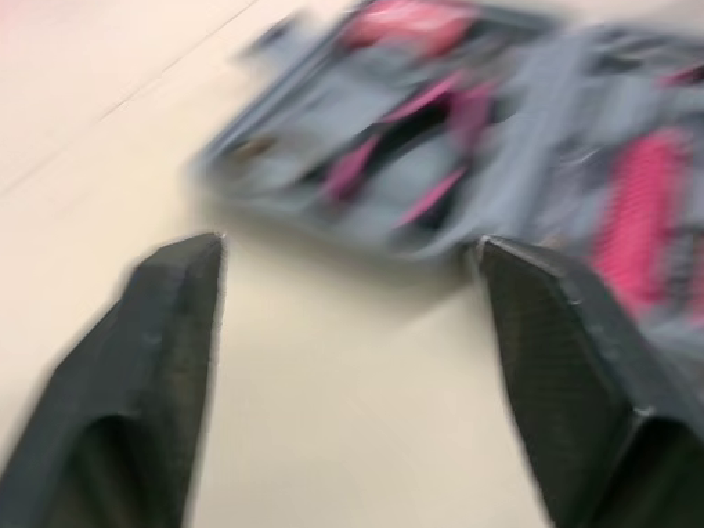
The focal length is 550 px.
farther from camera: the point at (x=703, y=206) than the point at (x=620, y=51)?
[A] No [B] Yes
A
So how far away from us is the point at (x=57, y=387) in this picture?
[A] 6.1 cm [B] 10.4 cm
A
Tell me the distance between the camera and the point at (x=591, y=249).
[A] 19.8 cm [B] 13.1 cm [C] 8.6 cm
A
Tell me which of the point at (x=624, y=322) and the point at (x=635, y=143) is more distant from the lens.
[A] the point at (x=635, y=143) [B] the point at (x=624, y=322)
A
